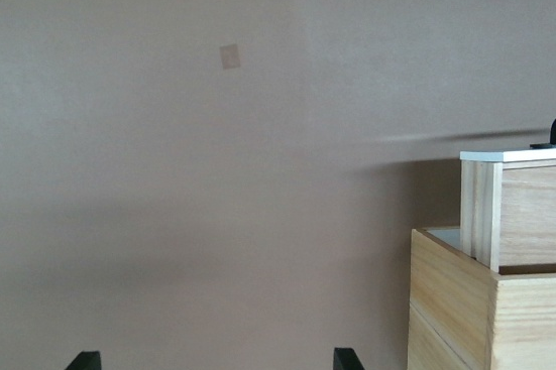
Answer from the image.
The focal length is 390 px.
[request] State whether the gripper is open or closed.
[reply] The gripper is open.
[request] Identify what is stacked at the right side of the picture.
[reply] Light wooden boxes are stacked there.
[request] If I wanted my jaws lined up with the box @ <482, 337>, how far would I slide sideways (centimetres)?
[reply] right by 25 cm
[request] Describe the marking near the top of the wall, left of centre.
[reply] It is a small, slightly darker, roughly square patch.
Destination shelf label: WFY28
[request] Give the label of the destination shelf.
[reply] The destination shelf label is WFY28.
